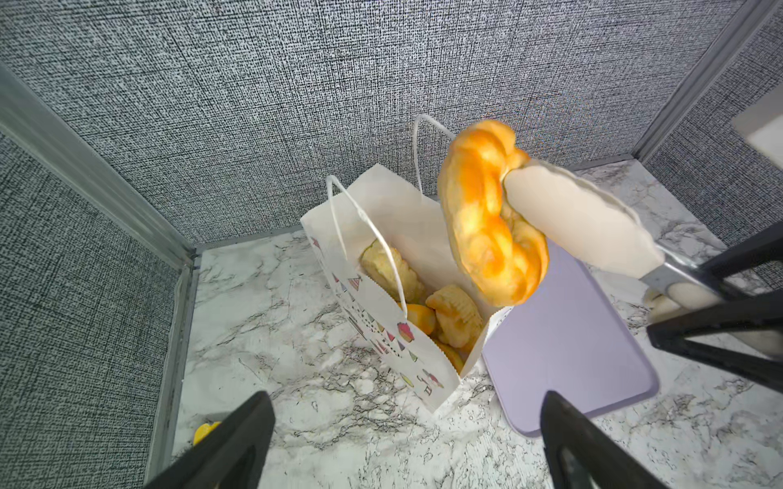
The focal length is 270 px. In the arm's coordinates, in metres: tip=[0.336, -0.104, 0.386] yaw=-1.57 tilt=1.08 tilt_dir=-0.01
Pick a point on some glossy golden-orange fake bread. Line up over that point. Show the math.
Glossy golden-orange fake bread: at (498, 247)
Spot straight below the gripper: (398, 443)
Offset right in the picture ≈ 0.049 m
Offset up in the picture ≈ 0.066 m
Picture right, in the arm's axes = (cos(yaw), sin(yaw)) = (cos(-1.57), sin(-1.57)) = (0.001, -1.000)
Picture up, in the arm's axes = (-sin(yaw), cos(yaw)) = (1.000, 0.001)
Move = offset right × picture right + offset up × picture up = 0.049 × (0.001, -1.000) + 0.066 × (1.000, 0.001) = (0.066, -0.049) m
Target = tip + move = (0.336, -0.104) + (0.066, -0.049) = (0.402, -0.153) m
Distance to move = √(0.066² + (-0.049)²) = 0.082 m
Lined up to begin with (within 0.02 m)? 0.082 ≥ 0.02, so no
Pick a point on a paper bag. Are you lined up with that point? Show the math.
Paper bag: at (390, 208)
Spot straight below the gripper: (398, 443)
Offset right in the picture ≈ -0.010 m
Offset up in the picture ≈ 0.241 m
Picture right, in the arm's axes = (cos(yaw), sin(yaw)) = (cos(-1.57), sin(-1.57)) = (0.001, -1.000)
Picture up, in the arm's axes = (-sin(yaw), cos(yaw)) = (1.000, 0.001)
Move = offset right × picture right + offset up × picture up = -0.010 × (0.001, -1.000) + 0.241 × (1.000, 0.001) = (0.241, 0.010) m
Target = tip + move = (0.336, -0.104) + (0.241, 0.010) = (0.577, -0.094) m
Distance to move = √(0.241² + 0.010²) = 0.241 m
Lined up (within 0.02 m)? 0.241 ≥ 0.02, so no
